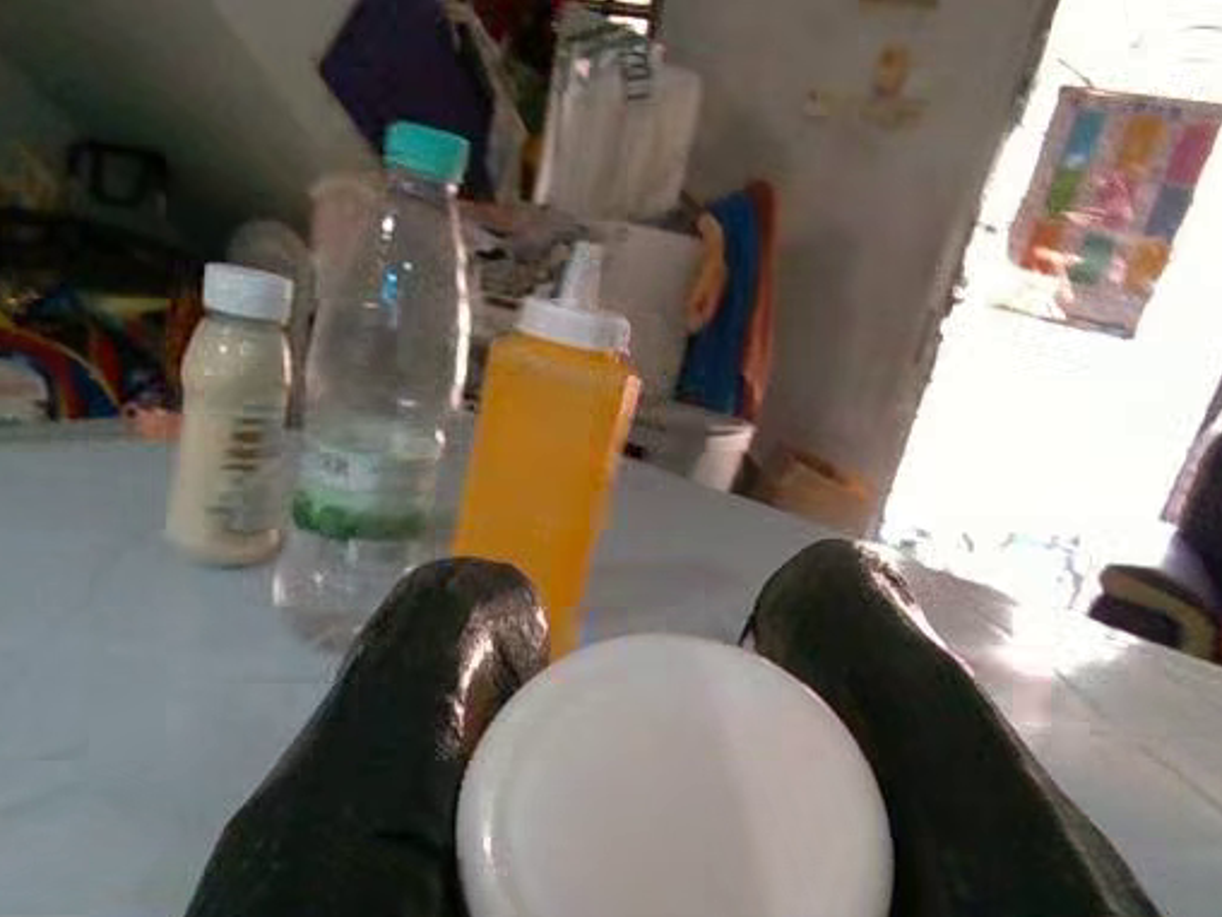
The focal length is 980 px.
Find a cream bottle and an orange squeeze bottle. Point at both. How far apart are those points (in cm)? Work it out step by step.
Cream bottle: at (236, 415), depth ≈ 42.5 cm
Orange squeeze bottle: at (540, 446), depth ≈ 32.0 cm
Gap across the image ≈ 13.5 cm
Depth gap = 42.5 - 32.0 = 10.5 cm
Total distance = √(gap across the image² + depth gap²) = √(13.5² + 10.5²) = 17.1 cm
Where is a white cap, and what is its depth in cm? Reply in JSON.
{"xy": [672, 853], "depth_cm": 6.1}
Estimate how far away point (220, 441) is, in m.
0.426
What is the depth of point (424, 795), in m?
0.063
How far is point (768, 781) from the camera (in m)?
0.064
